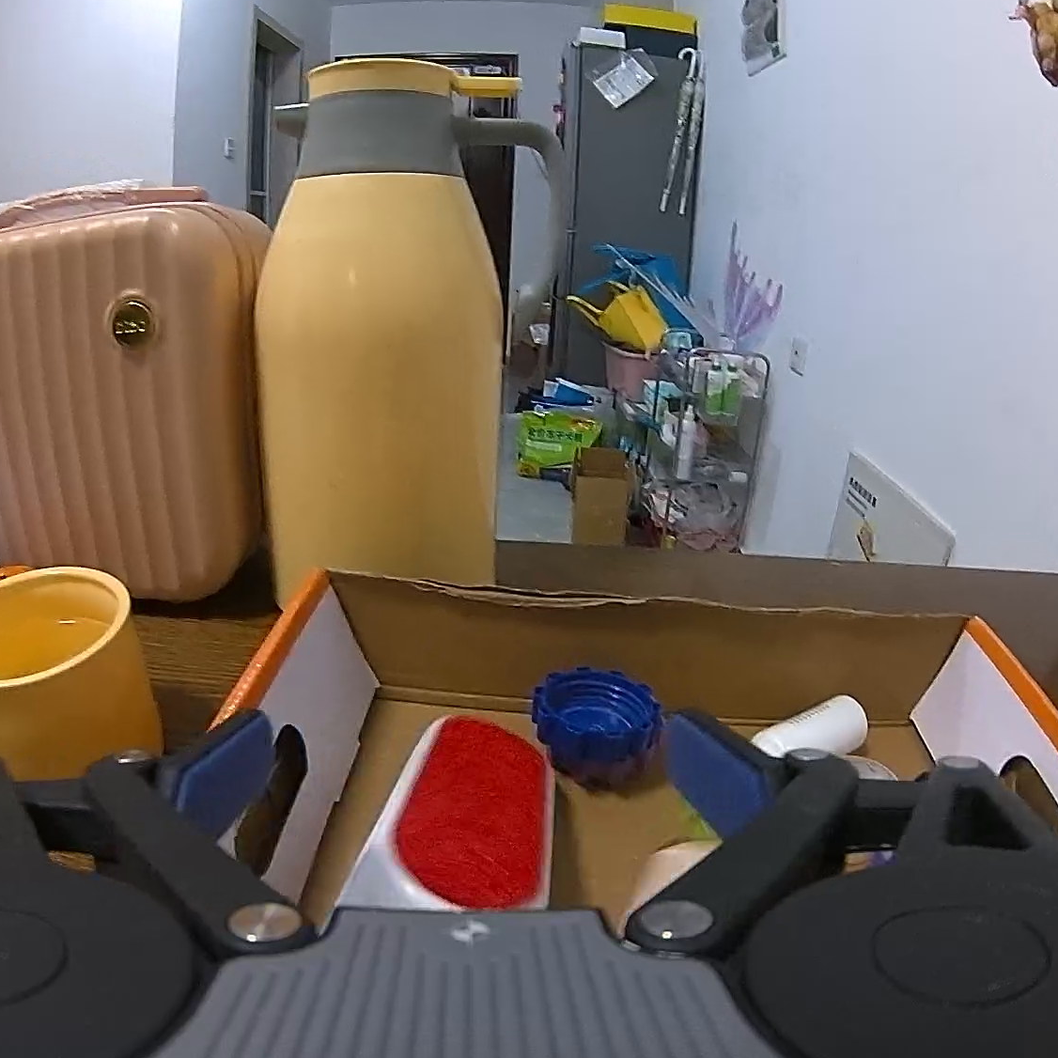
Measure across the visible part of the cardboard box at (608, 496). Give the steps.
True size ~ 16.9 cm
Edge pixels: (573, 496), (630, 496)
Apparent size = 630 - 573 = 57 px
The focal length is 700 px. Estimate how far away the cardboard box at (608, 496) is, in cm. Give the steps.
Distance = focal length * true size / apparent size = 700 * 16.9 / 57 = 207.5 cm
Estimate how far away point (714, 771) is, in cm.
11.9
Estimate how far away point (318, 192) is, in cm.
31.4
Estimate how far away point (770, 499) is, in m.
1.801
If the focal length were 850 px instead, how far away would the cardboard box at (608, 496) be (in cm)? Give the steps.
Distance = focal length * true size / apparent size = 850 * 16.9 / 57 = 252.0 cm
